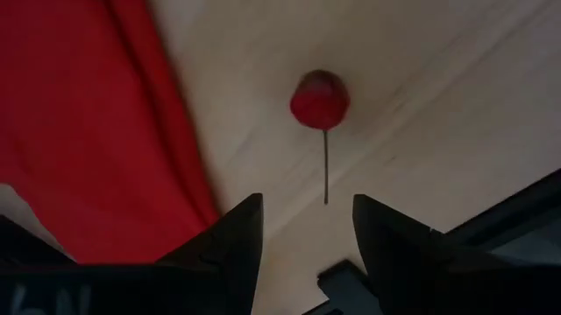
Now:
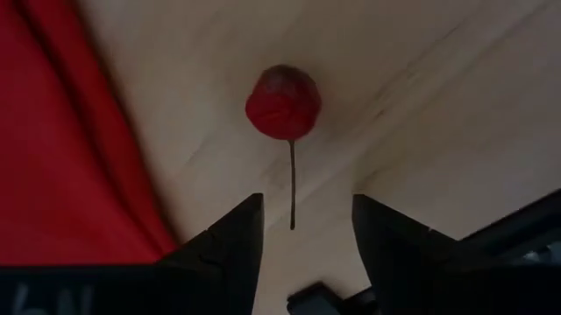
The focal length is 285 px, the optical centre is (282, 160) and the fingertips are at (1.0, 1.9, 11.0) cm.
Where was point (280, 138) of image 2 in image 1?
[316, 128]
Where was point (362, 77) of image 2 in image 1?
[383, 78]
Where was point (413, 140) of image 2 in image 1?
[425, 130]
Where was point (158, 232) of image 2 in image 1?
[209, 211]
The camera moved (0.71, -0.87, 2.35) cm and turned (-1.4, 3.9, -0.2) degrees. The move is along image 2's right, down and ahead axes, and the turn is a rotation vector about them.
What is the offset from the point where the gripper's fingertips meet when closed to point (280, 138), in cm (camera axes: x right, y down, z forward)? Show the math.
In image 1: (316, 128)
Lens distortion: small
Without the rotation = (316, 128) rotated by (1.4, -3.9, 0.2) degrees = (297, 121)
Shift in x = 297 - 280 = 17 px
Pixels from centre = 297 - 282 = 15 px
Depth = (focal length × move right - pixels from centre × move ahead) / shift = (285 × 0.71 - 15 × 2.35) / 17 = (202.35 - 35.25) / 17 = 167.1 / 17 = 9.8 cm
Right of the camera = (x - centre x) × depth / focal length = (280 - 282) × 9.8 / 285 = -0.1 cm
Down from the camera = (y - centre y) × depth / focal length = (138 - 160) × 9.8 / 285 = -0.8 cm
Offset = (right, down, depth) - fingertips = (-0.1, -0.8, 9.8) - (1.0, 1.9, 11.0) = (-1.1, -2.7, -1.2) cm
Would the fingertips close on that exact spot? no
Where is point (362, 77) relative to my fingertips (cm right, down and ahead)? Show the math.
In image 1: (383, 78)
Lens distortion: small
Without the rotation = (383, 78) rotated by (1.4, -3.9, 0.2) degrees = (363, 73)
Shift in y = 73 - 77 = -4 px, too small to triangulate
Estimated depth ≈ 9.3 cm
Right of the camera = (x - centre x) × depth / focal length = (362 - 282) × 9.3 / 285 = 2.6 cm
Down from the camera = (y - centre y) × depth / focal length = (77 - 160) × 9.3 / 285 = -2.7 cm
Offset = (right, down, depth) - fingertips = (2.6, -2.7, 9.3) - (1.0, 1.9, 11.0) = (1.6, -4.6, -1.7) cm
Would the fingertips close on that exact spot? no
